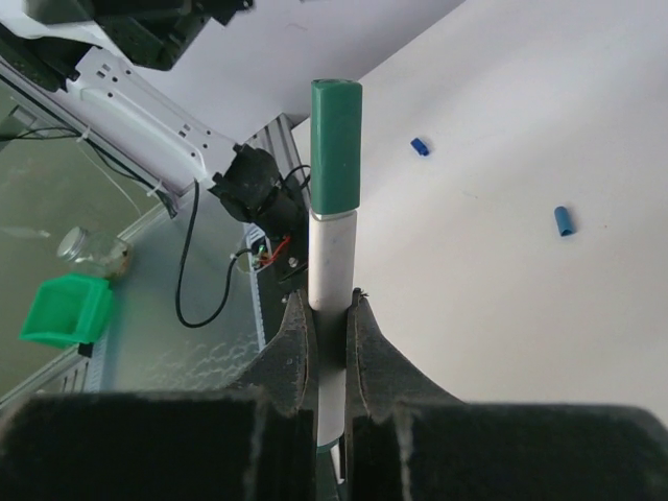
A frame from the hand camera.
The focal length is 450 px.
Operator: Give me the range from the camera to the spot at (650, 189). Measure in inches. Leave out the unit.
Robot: 16.2
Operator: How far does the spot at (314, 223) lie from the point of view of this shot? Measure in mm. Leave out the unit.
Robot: 111
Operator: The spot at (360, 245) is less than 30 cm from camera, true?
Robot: no
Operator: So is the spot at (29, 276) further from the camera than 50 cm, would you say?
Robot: yes
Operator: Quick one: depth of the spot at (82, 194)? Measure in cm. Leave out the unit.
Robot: 91.3
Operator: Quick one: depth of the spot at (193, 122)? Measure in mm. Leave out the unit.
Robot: 544
